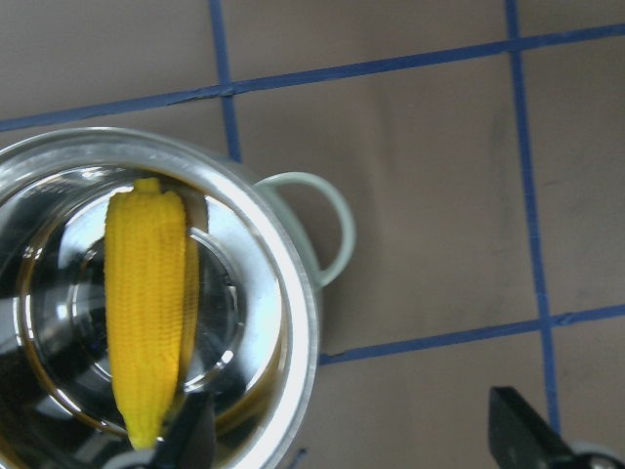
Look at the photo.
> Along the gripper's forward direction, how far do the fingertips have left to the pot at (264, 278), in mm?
174 millimetres
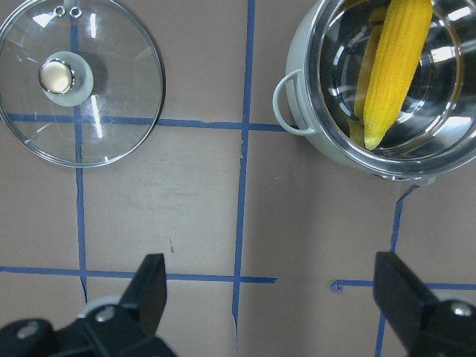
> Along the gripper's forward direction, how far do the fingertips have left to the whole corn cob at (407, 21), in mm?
275 millimetres
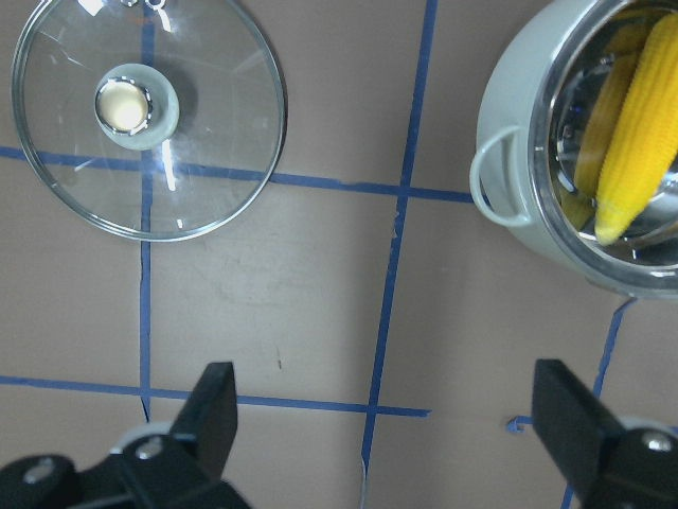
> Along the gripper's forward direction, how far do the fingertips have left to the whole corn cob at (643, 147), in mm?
238 millimetres
